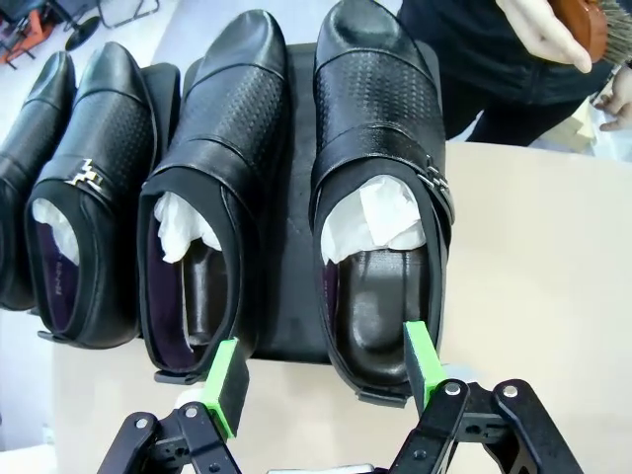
Camera distance of the matte black stand at pixel [297, 257]? (Unit: cm)
Answer: 27 centimetres.
Which is closest to the camera between the spot at pixel [461, 70] and the spot at pixel [575, 346]?
Answer: The spot at pixel [575, 346].
From where this photo was taken, how far away is the spot at pixel [547, 289]? (Unit: cm)
Answer: 30 centimetres.
Estimate depth: the spot at pixel [381, 413]. (Unit: cm)
Answer: 30 centimetres.
